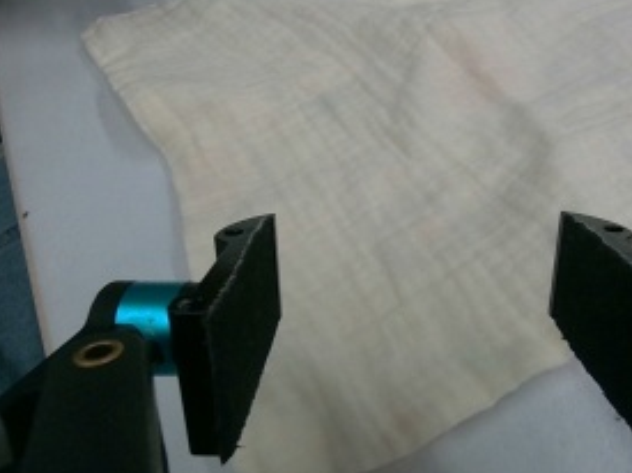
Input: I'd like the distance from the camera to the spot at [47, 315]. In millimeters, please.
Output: Approximately 186 millimeters.
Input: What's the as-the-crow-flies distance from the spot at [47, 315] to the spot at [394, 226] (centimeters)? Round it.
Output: It comes to 13 centimeters.
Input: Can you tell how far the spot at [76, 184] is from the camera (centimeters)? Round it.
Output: The camera is 22 centimeters from the spot at [76, 184].
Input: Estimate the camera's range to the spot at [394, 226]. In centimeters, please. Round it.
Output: That's 17 centimeters.
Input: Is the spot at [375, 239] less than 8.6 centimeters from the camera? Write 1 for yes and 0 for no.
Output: 0
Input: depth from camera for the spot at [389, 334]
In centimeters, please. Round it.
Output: It's roughly 15 centimeters from the lens.
